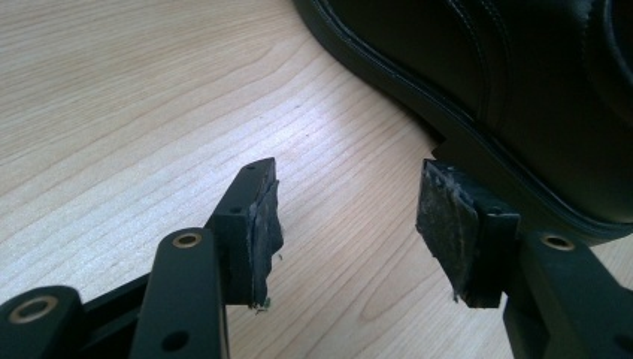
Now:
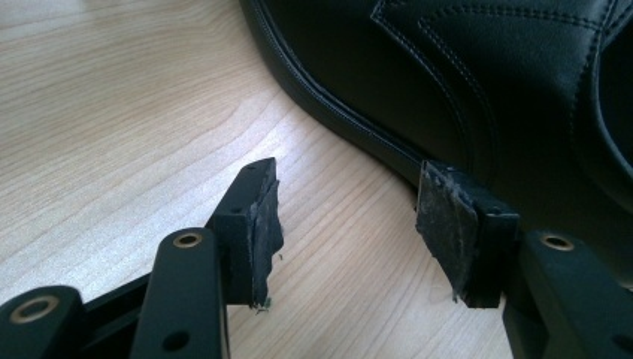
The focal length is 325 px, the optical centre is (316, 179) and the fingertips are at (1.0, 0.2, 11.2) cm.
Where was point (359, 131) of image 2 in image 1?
[383, 73]
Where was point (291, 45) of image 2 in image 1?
out of view
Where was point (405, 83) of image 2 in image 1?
[429, 18]
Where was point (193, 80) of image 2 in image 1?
[232, 21]
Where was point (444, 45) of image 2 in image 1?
out of view
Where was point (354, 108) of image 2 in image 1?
[378, 49]
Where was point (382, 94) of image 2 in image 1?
[407, 33]
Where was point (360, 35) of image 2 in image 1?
out of view
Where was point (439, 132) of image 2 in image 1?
[459, 66]
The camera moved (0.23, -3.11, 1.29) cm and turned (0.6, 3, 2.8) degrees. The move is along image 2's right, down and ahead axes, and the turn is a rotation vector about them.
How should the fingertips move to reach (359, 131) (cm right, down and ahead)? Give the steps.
Same point in image 1: (383, 73)
Lens distortion: small
Without the rotation = (383, 73) rotated by (-0.6, -3, -2.8) degrees = (360, 75)
Shift in y = 75 − 131 = -56 px
Pixels from centre = 75 − 179 = -104 px
Depth = (focal length × move down − pixels from centre × move ahead) ÷ shift = (325 × (-3.11) − (-104) × 1.29) ÷ (-56) = (-1010.75 − (-134.16)) ÷ (-56) = -876.59 ÷ (-56) = 15.7 cm
Right of the camera = (x − centre x) × depth ÷ focal length = (359 − 316) × 15.7 ÷ 325 = 2.1 cm
Down from the camera = (y − centre y) × depth ÷ focal length = (131 − 179) × 15.7 ÷ 325 = -2.3 cm
From the fingertips = (right, down, depth) − fingertips = (2.1, -2.3, 15.7) − (1.0, 0.2, 11.2) = (1.1, -2.5, 4.5) cm
If I closed now, would that point be between the fingertips? no
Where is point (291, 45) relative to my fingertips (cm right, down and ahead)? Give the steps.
Same point in image 1: out of view, so can't triangulate
Estimated depth ≈ 15.6 cm
Right of the camera = (x − centre x) × depth ÷ focal length = (291 − 316) × 15.6 ÷ 325 = -1.2 cm
Down from the camera = (y − centre y) × depth ÷ focal length = (45 − 179) × 15.6 ÷ 325 = -6.4 cm
From the fingertips = (right, down, depth) − fingertips = (-1.2, -6.4, 15.6) − (1.0, 0.2, 11.2) = (-2.2, -6.6, 4.4) cm
If I closed now, would that point be between the fingertips? no
